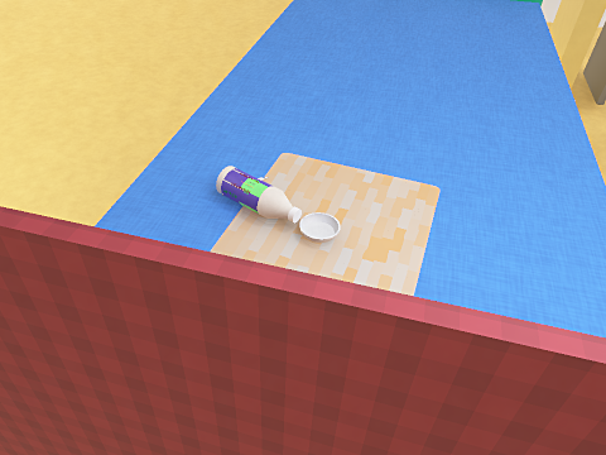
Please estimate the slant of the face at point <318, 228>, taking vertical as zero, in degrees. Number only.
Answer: 88
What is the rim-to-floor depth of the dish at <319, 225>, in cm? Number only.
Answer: 1.6
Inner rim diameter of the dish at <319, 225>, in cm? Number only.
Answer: 7.5
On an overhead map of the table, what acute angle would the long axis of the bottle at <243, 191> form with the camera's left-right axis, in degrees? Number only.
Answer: 37
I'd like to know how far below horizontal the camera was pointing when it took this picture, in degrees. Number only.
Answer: 41
